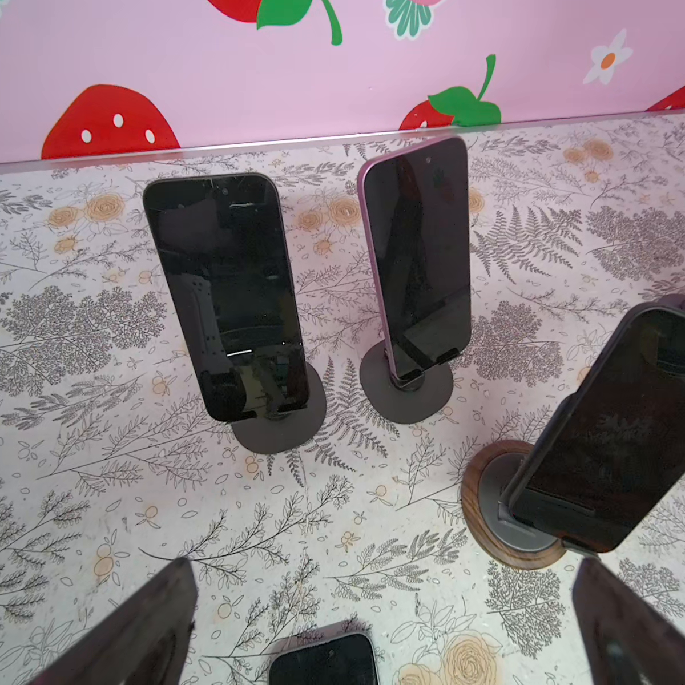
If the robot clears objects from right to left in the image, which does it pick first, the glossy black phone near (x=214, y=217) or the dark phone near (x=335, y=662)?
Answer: The dark phone
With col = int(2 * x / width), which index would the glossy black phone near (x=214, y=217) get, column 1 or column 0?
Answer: Column 0
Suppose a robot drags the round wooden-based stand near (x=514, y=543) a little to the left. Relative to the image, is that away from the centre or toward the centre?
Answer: Toward the centre
